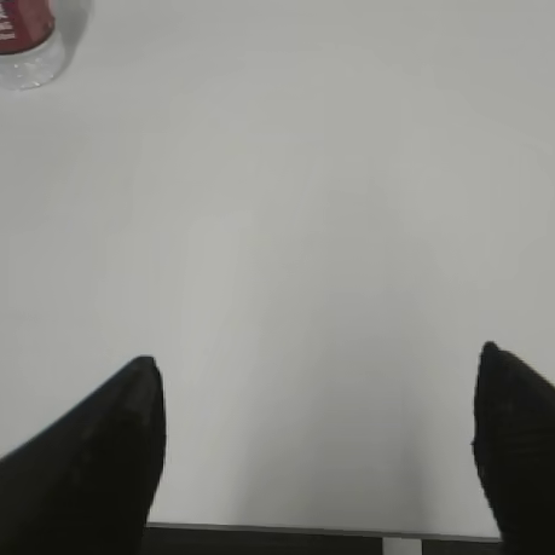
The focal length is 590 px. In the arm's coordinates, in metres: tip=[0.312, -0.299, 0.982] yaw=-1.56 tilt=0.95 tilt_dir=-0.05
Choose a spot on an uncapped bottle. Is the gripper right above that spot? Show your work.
Uncapped bottle: pixel (10, 36)
Where the gripper would land: (279, 524)
Gap right in the image ≈ -0.200 m
Gap up in the image ≈ 0.322 m
Image right, in the arm's axes = (cos(yaw), sin(yaw)) = (cos(-1.56), sin(-1.56)) = (0.011, -1.000)
Image up, in the arm's axes = (-sin(yaw), cos(yaw)) = (1.000, 0.011)
Move = gap right * image right + gap up * image up = -0.200 * (0.011, -1.000) + 0.322 * (1.000, 0.011) = (0.320, 0.204) m
Target = tip + move = (0.312, -0.299) + (0.320, 0.204) = (0.632, -0.095) m
Distance to move = sqrt(0.320^2 + 0.204^2) = 0.379 m
Lined up (within 0.02 m)? 0.379 >= 0.02, so no
